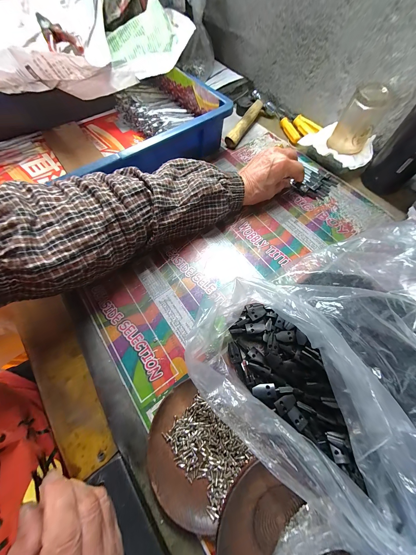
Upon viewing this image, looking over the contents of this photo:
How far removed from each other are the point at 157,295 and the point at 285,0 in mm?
549

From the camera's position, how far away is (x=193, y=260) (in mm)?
289

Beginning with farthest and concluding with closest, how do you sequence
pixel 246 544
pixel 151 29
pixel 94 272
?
pixel 151 29 → pixel 94 272 → pixel 246 544

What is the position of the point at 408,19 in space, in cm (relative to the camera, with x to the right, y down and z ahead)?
(26.3, -33.8, 25.5)

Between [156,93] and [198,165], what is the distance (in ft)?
0.949

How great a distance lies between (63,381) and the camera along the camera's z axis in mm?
221

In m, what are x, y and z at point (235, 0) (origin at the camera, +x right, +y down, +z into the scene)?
(0.058, -0.578, 0.406)

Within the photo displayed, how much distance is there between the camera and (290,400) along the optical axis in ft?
0.652

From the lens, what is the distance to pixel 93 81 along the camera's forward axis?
0.341 m

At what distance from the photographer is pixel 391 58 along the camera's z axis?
283mm

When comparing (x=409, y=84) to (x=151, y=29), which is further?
(x=151, y=29)

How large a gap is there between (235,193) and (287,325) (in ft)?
0.632

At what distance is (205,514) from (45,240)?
279 millimetres

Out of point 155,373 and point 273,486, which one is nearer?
point 273,486

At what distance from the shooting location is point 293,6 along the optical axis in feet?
1.094

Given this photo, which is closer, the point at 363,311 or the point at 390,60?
the point at 363,311

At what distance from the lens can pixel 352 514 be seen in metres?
0.142

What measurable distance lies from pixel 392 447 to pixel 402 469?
13 millimetres

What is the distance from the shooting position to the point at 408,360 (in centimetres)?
17.2

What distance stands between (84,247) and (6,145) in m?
0.385

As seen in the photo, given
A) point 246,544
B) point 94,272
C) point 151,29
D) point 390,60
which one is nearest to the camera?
point 246,544

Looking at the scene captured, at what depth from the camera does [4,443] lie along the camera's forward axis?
0.171 m

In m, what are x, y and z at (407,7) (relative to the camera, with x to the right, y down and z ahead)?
(0.258, -0.348, 0.251)
